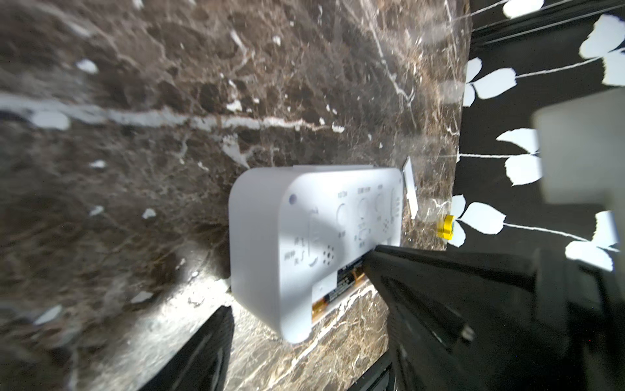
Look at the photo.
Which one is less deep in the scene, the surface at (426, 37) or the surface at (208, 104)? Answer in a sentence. The closer one is the surface at (208, 104).
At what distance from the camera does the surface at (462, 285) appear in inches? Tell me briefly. 4.0 inches from the camera.
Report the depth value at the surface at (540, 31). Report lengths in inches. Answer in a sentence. The depth is 22.6 inches.
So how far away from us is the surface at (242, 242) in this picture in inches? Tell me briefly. 4.2 inches.
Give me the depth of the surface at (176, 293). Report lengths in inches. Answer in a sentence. The camera is 4.1 inches from the surface at (176, 293).
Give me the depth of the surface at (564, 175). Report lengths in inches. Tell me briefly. About 20.3 inches.
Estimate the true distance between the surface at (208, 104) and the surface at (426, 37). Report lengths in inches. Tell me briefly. Around 14.9 inches, point to point.
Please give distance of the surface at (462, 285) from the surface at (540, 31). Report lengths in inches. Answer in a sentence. It comes to 33.1 inches.
